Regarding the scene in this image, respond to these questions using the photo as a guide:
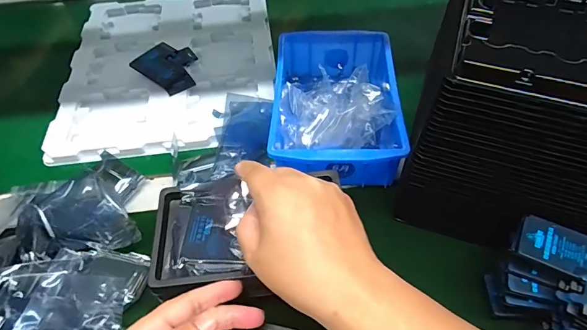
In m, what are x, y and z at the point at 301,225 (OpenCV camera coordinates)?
(0.005, 0.035, 0.224)

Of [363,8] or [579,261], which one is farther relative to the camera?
[363,8]

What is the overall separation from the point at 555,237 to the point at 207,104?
0.391 meters

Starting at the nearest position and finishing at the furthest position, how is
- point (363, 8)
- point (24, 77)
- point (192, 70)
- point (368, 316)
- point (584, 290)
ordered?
point (368, 316) → point (584, 290) → point (192, 70) → point (363, 8) → point (24, 77)

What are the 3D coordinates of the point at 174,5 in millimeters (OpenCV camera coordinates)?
(-195, -261, 626)

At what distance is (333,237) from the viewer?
0.739 feet

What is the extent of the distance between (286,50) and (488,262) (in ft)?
1.076

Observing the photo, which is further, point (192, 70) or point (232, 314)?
point (192, 70)

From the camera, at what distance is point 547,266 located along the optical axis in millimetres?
284

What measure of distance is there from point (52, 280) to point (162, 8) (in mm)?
450

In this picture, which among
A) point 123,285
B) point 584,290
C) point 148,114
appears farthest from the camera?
point 148,114

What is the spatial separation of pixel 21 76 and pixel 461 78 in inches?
49.51

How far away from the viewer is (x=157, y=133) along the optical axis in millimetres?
455

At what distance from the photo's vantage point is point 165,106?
47.8cm

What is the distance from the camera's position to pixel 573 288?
268mm

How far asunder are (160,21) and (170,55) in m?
0.108

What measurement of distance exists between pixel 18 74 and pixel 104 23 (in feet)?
2.272

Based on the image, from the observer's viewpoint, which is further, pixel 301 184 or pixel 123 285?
pixel 123 285

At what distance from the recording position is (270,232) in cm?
23.0

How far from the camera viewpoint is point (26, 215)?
14.44 inches

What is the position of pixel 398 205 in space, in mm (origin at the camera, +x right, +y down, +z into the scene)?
(105, 40, 382)

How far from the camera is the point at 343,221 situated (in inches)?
9.22

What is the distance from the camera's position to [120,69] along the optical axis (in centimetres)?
54.1
